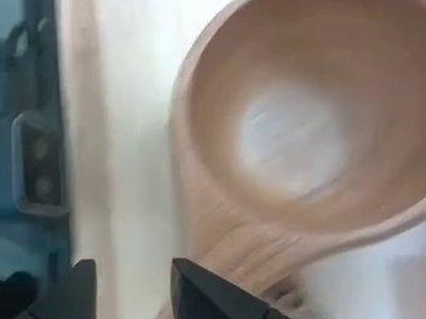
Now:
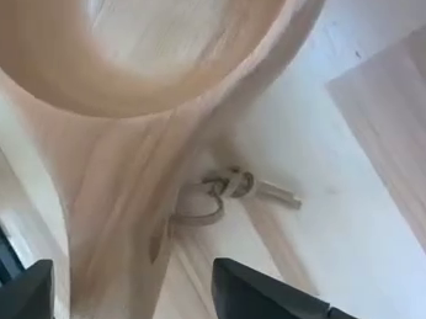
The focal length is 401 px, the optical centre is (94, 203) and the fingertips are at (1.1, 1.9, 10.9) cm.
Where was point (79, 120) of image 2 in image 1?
[229, 205]
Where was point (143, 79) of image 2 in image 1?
[258, 188]
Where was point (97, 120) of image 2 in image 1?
[243, 212]
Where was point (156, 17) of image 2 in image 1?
[289, 147]
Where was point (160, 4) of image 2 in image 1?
[298, 139]
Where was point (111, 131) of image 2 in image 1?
[250, 225]
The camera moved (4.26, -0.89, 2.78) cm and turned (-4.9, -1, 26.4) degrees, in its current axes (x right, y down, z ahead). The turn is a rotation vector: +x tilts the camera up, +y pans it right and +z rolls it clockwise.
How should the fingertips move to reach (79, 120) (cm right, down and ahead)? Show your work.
In image 1: (229, 205)
Lens distortion: small
With the camera's turn undone = (229, 205) rotated by (4.9, 1, -26.4) degrees = (217, 109)
Parallax in x = 217 - 79 = 138 px
Pixels from centre = 217 - 94 = 123 px
Depth = (focal length × move right - pixels from centre × move ahead) / parallax = (401 × 4.26 - 123 × 2.78) / 138 = (1708.26 - 341.94) / 138 = 1366.32 / 138 = 9.9 cm
Right of the camera = (x - centre x) × depth / focal length = (79 - 94) × 9.9 / 401 = -0.4 cm
Down from the camera = (y - centre y) × depth / focal length = (120 - 203) × 9.9 / 401 = -2.0 cm
From the fingertips = (right, down, depth) - fingertips = (-0.4, -2.0, 9.9) - (1.1, 1.9, 10.9) = (-1.5, -3.9, -1.0) cm
Between the fingers? no
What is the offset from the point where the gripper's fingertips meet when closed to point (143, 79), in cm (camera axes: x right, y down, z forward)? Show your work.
In image 1: (258, 188)
Lens distortion: small
With the camera's turn undone = (258, 188) rotated by (4.9, 1, -26.4) degrees = (236, 80)
Parallax in x = 236 - 143 = 93 px
Pixels from centre = 236 - 94 = 142 px
Depth = (focal length × move right - pixels from centre × move ahead) / parallax = (401 × 4.26 - 142 × 2.78) / 93 = (1708.26 - 394.76) / 93 = 1313.5 / 93 = 14.1 cm
Right of the camera = (x - centre x) × depth / focal length = (143 - 94) × 14.1 / 401 = 1.7 cm
Down from the camera = (y - centre y) × depth / focal length = (79 - 203) × 14.1 / 401 = -4.4 cm
From the fingertips = (right, down, depth) - fingertips = (1.7, -4.4, 14.1) - (1.1, 1.9, 10.9) = (0.6, -6.3, 3.2) cm
Between the fingers? no
